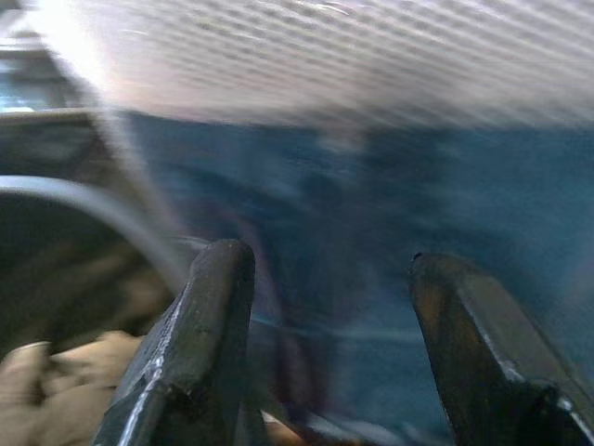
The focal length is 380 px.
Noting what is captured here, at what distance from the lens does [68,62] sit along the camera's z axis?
0.223 meters

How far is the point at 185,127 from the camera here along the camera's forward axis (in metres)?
0.220

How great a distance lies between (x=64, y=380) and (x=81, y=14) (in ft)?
0.720

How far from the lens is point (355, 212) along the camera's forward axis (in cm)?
23.9

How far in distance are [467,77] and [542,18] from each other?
33mm

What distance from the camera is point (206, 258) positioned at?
8.2 cm

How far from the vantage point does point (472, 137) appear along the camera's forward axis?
0.626 ft

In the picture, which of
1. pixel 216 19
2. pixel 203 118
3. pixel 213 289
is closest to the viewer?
pixel 213 289

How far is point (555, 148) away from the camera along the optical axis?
0.191 m

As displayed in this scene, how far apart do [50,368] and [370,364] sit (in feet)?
0.838

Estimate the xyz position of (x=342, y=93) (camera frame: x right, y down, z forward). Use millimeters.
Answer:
(20, -61, 181)

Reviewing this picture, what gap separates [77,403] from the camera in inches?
9.15

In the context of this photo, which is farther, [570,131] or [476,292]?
[570,131]

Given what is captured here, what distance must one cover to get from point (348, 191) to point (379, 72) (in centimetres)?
7.7

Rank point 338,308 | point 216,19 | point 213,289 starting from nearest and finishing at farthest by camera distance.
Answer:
point 213,289 → point 216,19 → point 338,308

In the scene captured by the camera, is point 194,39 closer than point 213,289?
No

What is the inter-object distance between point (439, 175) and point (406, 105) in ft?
0.163

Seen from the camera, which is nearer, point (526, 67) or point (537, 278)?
point (526, 67)

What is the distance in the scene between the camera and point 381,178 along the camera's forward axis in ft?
0.716

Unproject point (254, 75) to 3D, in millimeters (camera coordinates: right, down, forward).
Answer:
(-22, -69, 179)

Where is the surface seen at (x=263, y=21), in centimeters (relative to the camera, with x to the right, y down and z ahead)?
(-1.6, -8.4, 15.8)

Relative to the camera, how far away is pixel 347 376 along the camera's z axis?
1.231 feet

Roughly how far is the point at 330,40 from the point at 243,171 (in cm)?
10.0
